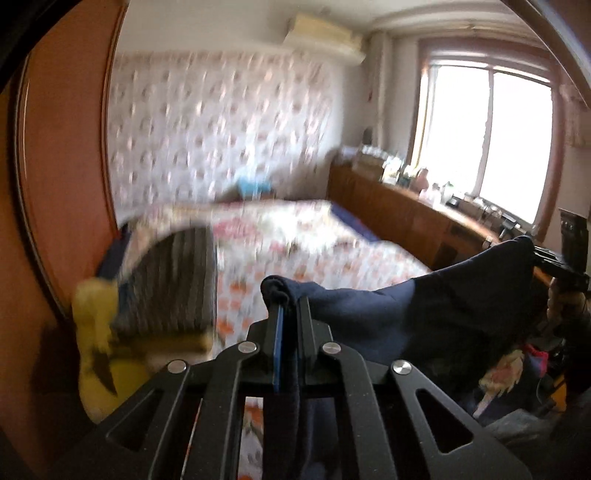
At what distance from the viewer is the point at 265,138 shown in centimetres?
193.9

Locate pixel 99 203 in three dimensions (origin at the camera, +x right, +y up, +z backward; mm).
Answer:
(-874, 218, -772)

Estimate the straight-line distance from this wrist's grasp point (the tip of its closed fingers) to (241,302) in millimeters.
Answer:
295

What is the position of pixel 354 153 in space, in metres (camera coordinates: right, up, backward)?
(0.661, 0.992, -2.104)

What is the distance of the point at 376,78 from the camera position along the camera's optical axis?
5.590 ft

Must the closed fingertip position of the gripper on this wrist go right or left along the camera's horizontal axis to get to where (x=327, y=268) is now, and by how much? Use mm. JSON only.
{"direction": "right", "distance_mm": 91}

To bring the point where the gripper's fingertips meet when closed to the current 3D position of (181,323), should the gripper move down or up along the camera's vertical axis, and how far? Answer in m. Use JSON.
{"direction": "down", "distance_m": 0.061}

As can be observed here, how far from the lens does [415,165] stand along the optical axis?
1.856 meters

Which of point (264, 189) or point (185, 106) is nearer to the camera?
point (185, 106)

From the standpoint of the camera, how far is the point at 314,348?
7.6 centimetres

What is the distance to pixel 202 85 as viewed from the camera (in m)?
1.458

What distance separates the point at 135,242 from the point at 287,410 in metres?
1.117

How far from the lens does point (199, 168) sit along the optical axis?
1.835 m

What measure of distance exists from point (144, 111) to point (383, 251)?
6.649 ft

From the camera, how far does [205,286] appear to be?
0.336 metres

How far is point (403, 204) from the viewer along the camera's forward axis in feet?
5.269

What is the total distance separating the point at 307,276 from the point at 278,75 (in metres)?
2.028

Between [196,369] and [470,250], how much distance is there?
1.641 metres

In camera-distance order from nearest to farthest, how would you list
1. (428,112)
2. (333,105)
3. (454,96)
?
(454,96) < (428,112) < (333,105)

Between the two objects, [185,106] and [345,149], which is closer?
[185,106]

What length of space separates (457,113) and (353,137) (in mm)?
1212

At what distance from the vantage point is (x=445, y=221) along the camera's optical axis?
51.23 inches

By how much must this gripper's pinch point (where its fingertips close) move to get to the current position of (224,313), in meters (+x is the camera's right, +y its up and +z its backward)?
(-0.111, -0.074, -0.246)

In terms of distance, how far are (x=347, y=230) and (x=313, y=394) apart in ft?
4.477

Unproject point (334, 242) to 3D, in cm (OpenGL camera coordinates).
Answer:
(24.8, 4.8, -121.8)

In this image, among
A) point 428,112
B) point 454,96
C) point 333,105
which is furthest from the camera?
point 333,105
